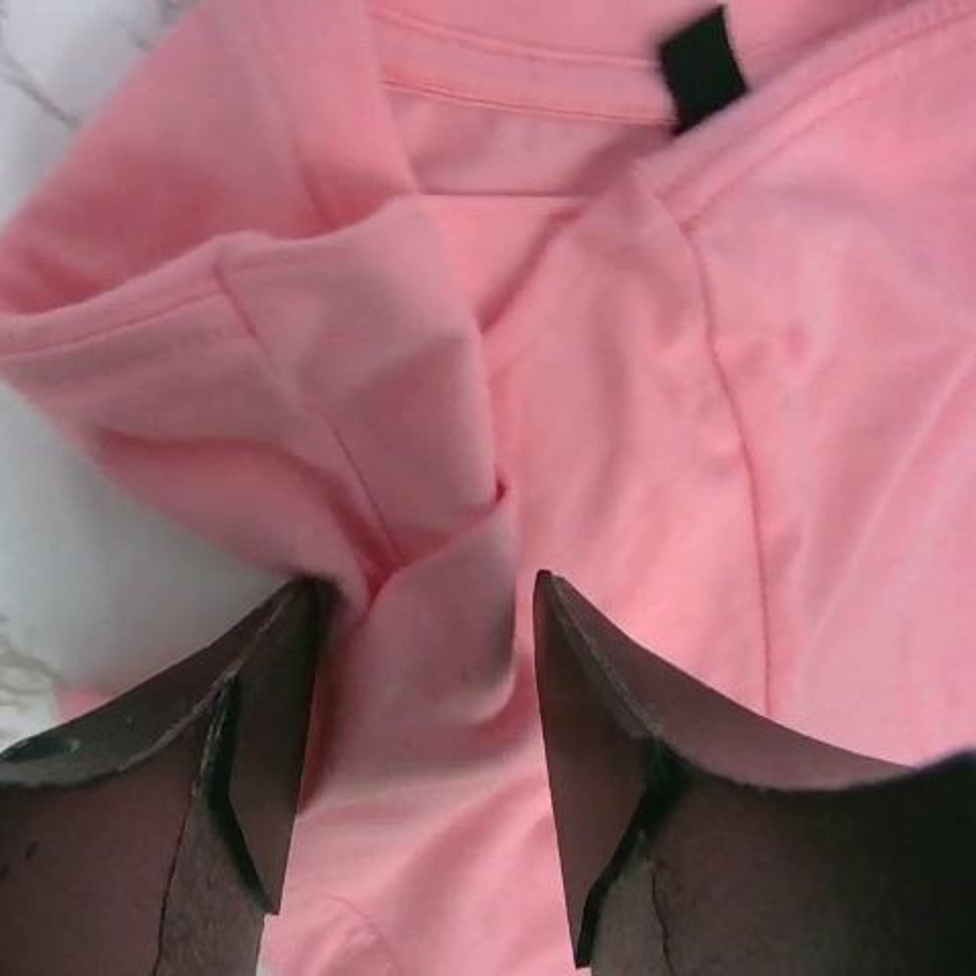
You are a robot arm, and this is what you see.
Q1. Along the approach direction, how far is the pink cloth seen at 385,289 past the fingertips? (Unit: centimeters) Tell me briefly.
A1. 2 centimeters in the pointing direction.

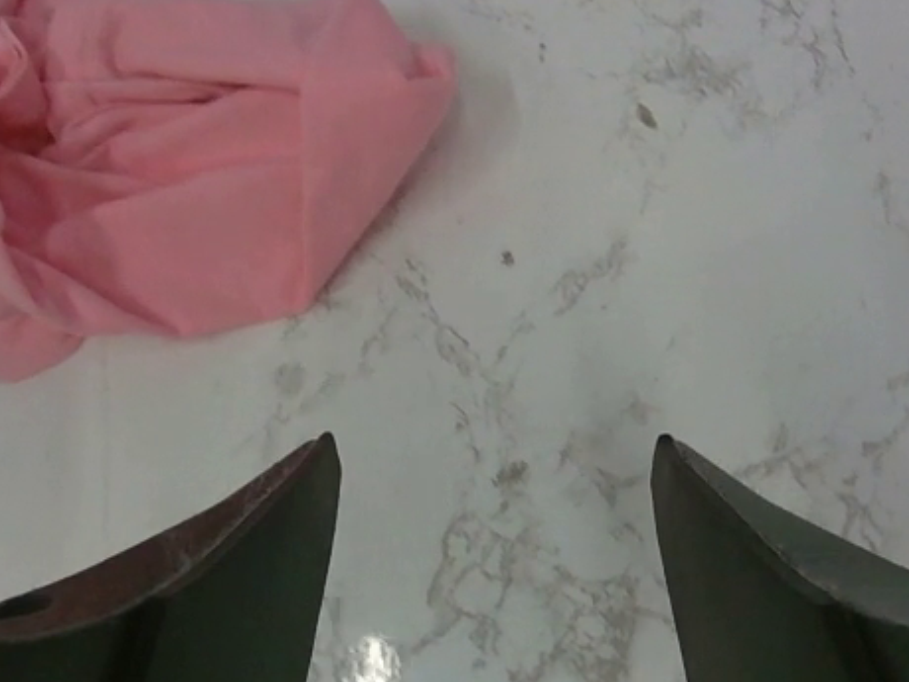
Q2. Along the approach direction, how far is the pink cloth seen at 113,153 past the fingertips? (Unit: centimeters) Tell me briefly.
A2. 18 centimeters in the pointing direction.

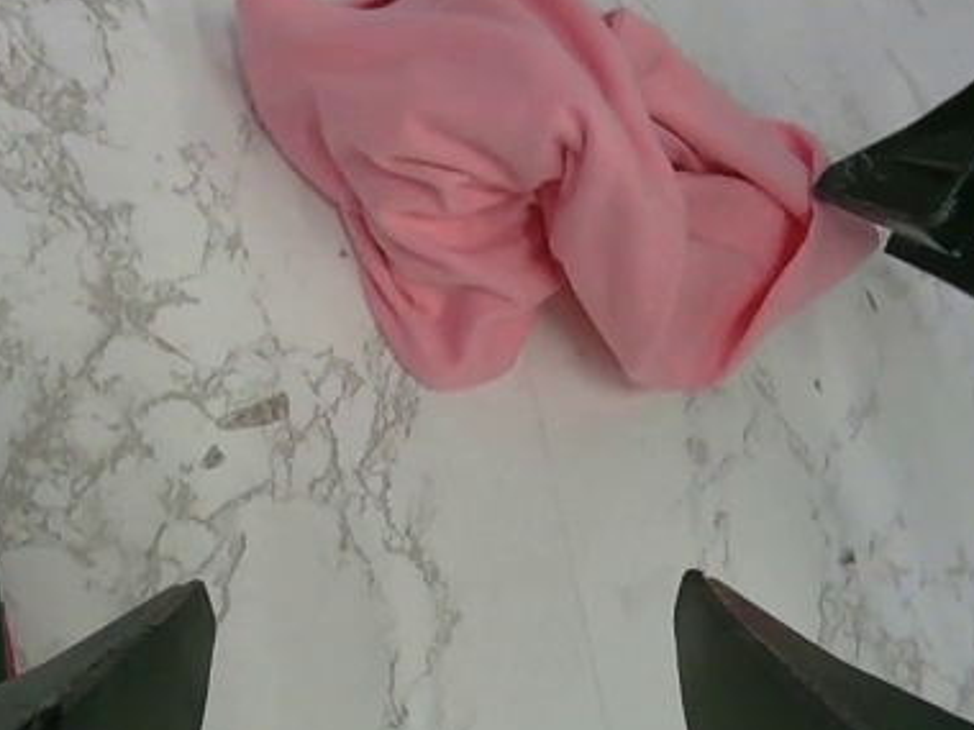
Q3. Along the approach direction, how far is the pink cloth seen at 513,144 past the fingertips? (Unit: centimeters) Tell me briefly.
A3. 19 centimeters in the pointing direction.

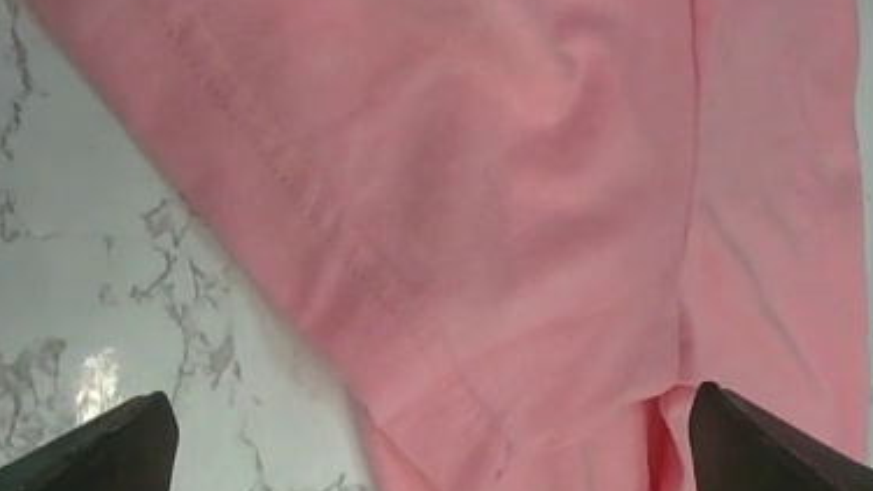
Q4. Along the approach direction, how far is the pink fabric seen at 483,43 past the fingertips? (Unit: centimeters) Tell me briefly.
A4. 10 centimeters in the pointing direction.

